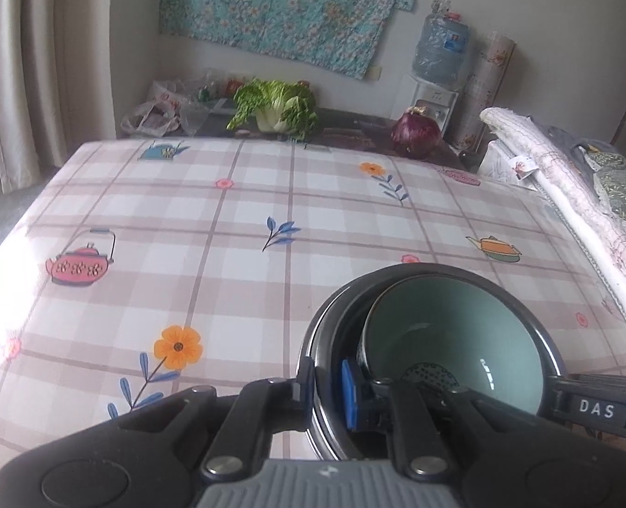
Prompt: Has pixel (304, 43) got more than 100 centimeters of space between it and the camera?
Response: Yes

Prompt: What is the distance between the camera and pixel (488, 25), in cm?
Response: 149.6 centimeters

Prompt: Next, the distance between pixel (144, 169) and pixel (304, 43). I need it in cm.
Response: 170.3 centimeters

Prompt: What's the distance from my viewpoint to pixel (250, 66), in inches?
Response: 70.0 inches

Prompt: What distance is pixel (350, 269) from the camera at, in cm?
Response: 30.9 centimeters

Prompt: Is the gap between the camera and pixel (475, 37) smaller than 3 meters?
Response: Yes

